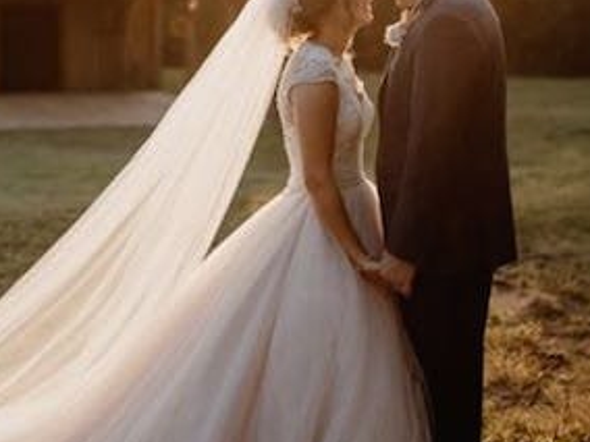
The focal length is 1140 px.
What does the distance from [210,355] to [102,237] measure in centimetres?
98

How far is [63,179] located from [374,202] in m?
9.04

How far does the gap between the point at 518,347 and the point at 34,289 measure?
3.35 metres

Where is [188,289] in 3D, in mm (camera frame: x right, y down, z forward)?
(-458, 292, 4907)

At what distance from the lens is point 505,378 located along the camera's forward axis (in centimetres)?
688

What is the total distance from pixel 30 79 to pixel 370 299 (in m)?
20.9

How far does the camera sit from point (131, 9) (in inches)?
967

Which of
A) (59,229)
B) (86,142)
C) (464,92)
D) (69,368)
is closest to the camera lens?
(464,92)

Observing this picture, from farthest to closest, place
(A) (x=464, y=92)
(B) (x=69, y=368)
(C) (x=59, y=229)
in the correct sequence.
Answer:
(C) (x=59, y=229)
(B) (x=69, y=368)
(A) (x=464, y=92)

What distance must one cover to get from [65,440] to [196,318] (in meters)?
0.78

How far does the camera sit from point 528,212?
11597mm

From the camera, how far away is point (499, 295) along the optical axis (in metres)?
8.63

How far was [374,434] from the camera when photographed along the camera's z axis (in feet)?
14.8

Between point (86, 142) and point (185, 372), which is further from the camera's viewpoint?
point (86, 142)

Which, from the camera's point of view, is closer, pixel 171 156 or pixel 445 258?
pixel 445 258

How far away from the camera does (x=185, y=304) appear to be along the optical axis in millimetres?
4860

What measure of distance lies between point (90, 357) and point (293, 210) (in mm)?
1203

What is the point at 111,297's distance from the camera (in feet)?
17.3

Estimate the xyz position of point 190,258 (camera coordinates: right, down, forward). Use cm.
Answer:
(-47, 17, 519)

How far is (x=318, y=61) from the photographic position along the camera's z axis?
4.53m

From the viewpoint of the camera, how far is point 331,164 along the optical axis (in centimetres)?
465

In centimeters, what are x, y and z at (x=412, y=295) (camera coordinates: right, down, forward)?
(45, 29, 462)

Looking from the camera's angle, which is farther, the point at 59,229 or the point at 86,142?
the point at 86,142
